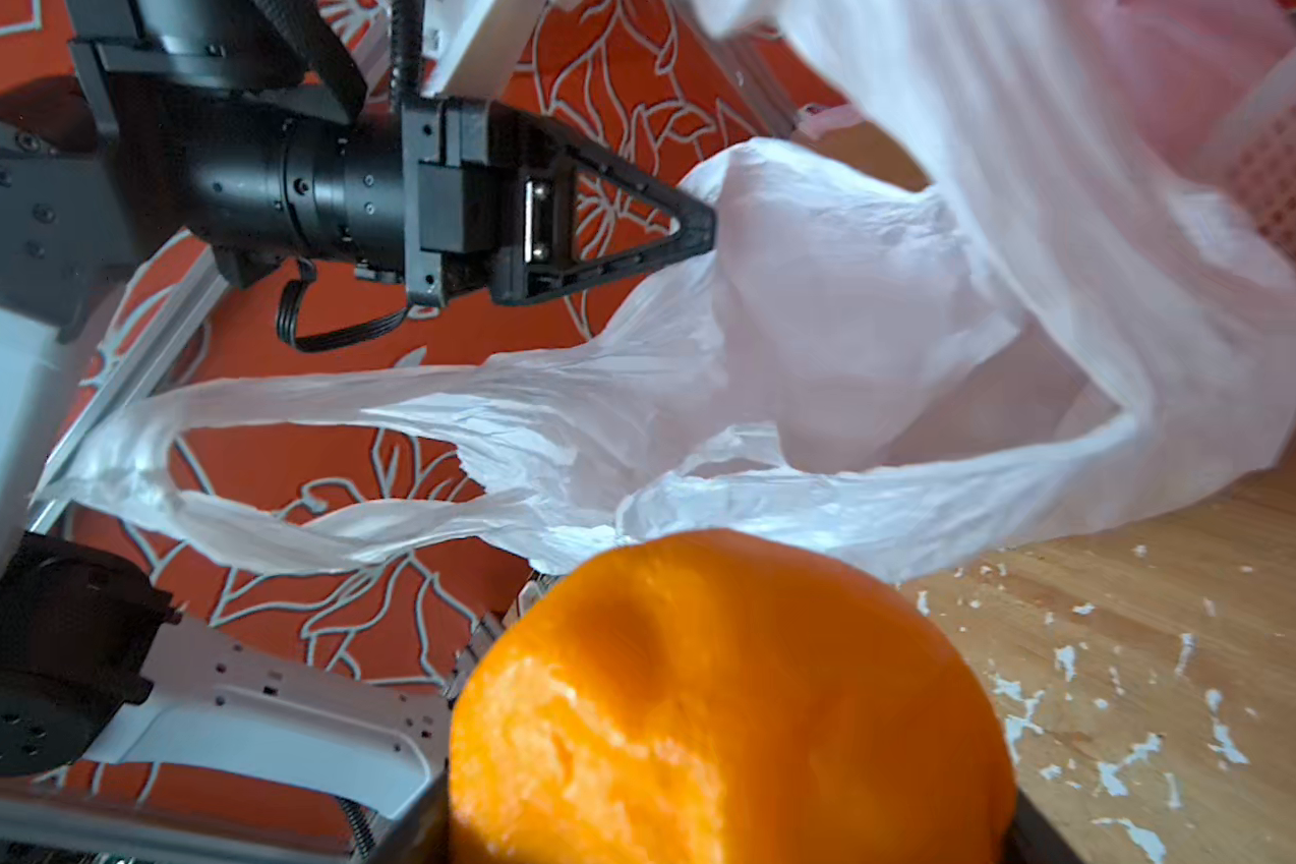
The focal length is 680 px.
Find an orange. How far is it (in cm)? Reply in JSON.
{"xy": [733, 779], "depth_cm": 6.4}
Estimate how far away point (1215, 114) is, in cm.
38.6
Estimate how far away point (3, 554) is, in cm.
31.4
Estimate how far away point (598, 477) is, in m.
0.288
